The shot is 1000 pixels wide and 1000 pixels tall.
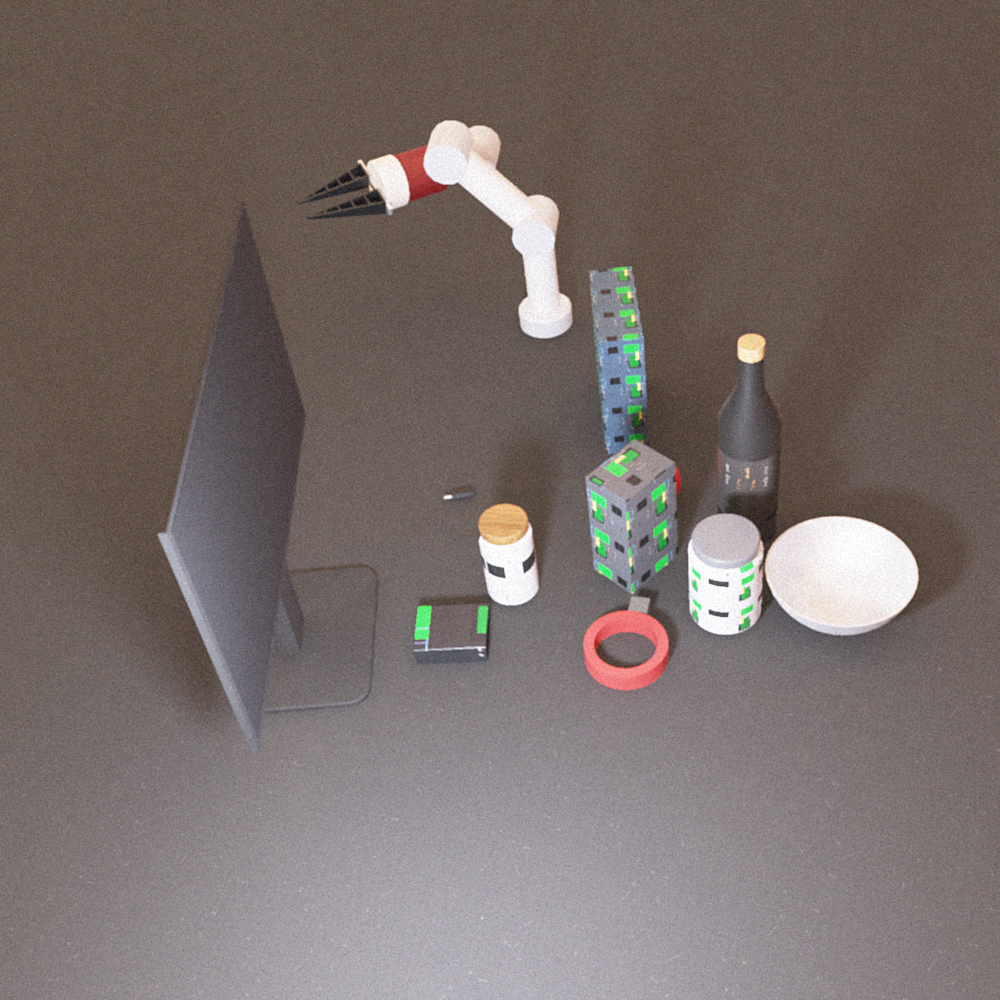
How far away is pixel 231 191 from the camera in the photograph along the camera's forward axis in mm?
2452

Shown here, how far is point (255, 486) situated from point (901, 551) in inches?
30.05

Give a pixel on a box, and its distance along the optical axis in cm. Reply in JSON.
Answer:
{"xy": [633, 515], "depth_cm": 155.1}

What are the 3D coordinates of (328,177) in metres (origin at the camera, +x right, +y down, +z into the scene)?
(-0.320, -0.601, 2.447)

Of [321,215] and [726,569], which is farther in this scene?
[321,215]

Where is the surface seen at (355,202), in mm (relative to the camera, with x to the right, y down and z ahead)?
(-218, -448, 1977)

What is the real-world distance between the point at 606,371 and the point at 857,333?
46.0 cm

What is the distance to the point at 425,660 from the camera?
1591mm

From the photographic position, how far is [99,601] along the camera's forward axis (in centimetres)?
173.6

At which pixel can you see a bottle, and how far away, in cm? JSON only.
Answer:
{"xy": [750, 444], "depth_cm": 154.7}

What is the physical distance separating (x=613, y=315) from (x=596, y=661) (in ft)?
1.541

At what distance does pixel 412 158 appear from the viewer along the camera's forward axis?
1.987 metres

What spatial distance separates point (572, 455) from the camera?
183.1 cm

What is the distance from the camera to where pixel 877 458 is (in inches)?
69.22

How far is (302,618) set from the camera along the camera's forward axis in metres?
1.648

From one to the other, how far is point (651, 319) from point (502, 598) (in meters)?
0.608

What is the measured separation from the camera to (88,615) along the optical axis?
1721mm

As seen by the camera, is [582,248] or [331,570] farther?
[582,248]

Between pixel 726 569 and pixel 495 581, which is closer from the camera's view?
pixel 726 569
